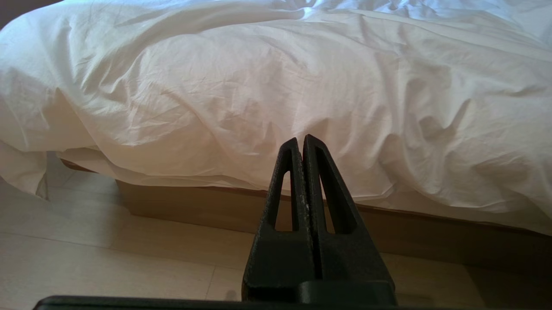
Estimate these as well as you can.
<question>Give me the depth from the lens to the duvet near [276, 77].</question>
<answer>0.524 metres.</answer>
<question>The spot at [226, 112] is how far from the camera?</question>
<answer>0.510 metres.</answer>
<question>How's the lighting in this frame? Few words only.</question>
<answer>Dim, with a brighter top edge</answer>
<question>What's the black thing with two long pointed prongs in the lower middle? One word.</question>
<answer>Gripper</answer>
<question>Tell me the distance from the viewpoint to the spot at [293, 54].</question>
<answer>0.545 metres.</answer>
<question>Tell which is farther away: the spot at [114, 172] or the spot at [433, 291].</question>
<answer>The spot at [433, 291].</answer>
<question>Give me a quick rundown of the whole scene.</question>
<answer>The camera looks past a black gripper, its fingers close together, at the side of a bed. Rumpled white bedding hangs over a brown bed base. Below it is a pale, light brown floor, and the gripper doesn't appear to be holding anything.</answer>
